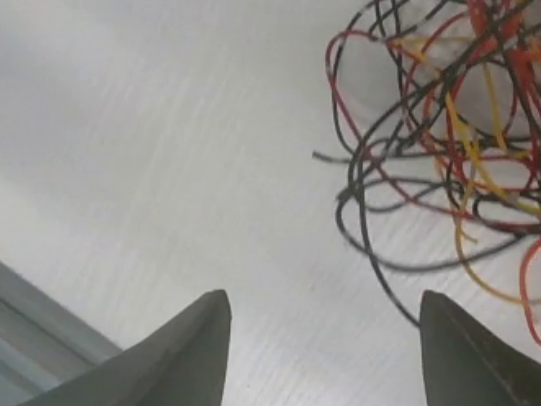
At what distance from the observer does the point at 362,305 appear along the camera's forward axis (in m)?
0.250

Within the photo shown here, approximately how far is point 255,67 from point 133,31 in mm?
49

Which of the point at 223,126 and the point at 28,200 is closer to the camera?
the point at 223,126

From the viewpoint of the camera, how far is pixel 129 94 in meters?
0.256

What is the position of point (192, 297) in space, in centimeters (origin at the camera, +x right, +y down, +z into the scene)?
(-3.2, 3.9, 27.4)

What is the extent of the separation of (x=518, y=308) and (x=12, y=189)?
0.214 meters

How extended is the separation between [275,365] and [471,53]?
14.7 cm

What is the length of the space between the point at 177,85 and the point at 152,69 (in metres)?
0.011

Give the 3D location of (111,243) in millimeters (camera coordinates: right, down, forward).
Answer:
(-66, 16, 278)

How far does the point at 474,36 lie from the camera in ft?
0.692

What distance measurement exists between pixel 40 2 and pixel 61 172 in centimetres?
6.6

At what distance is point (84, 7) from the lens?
251 millimetres

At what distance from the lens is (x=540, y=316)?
0.230 m

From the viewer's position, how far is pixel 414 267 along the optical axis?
0.239m

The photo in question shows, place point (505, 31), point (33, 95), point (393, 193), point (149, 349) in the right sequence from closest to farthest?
point (149, 349), point (505, 31), point (393, 193), point (33, 95)

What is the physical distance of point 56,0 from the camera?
25.4 cm

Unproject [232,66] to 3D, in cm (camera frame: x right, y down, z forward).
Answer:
(-1.3, -5.0, 23.9)

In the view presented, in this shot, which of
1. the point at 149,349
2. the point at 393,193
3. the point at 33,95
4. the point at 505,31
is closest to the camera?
the point at 149,349

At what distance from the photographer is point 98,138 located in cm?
26.5

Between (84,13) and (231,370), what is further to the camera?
(231,370)

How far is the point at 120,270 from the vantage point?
28.1 cm

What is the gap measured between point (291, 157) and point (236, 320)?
0.245ft
